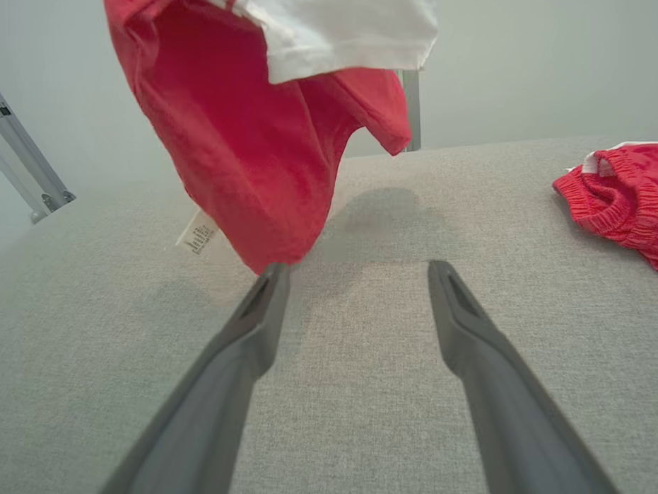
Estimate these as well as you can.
Q1. How far is point (543, 119) from me, looking through this camera? [m] Just the number.
A1. 0.707

Q2. Say the depth of point (14, 301). [m] Just the number.
A2. 0.400

Q3. In this picture, how far from the camera is point (208, 391)? [m] Just the number.
A3. 0.067

Q4. What's the distance from my viewpoint to point (656, 202)? [m] Just the number.
A4. 0.237

Q5. Is point (611, 185) more distant from the camera than 0.7 meters?
A5. no

